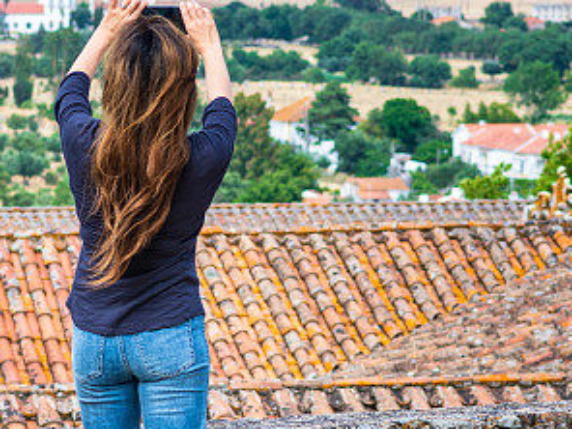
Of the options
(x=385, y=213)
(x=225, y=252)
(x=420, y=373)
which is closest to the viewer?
(x=420, y=373)

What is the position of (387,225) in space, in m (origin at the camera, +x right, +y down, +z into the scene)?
(1.08, 0.11, 15.98)

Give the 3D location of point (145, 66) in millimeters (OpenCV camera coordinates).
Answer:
(-353, -372, 3747)

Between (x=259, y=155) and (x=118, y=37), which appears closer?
(x=118, y=37)

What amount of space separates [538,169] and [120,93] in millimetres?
57163

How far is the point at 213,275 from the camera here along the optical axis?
14166 mm

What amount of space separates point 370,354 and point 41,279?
3053 millimetres

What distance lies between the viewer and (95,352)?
384cm

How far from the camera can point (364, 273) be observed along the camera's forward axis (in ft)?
48.4

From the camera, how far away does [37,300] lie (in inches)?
519

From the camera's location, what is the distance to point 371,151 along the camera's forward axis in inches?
3026

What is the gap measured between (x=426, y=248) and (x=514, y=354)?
3.08m

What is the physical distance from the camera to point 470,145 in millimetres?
68192

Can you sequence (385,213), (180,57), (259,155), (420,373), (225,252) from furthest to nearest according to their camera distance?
(259,155)
(385,213)
(225,252)
(420,373)
(180,57)

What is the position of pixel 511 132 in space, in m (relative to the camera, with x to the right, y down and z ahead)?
(9.84, -3.59, 65.75)

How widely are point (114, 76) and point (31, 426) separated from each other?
239 inches

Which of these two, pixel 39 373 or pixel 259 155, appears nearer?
pixel 39 373

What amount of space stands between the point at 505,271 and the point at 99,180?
11860mm

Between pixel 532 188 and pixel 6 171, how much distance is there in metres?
27.3

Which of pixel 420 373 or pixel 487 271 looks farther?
pixel 487 271

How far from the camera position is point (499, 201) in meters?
40.7

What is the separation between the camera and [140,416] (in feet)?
13.1

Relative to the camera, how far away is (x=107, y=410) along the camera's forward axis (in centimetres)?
390
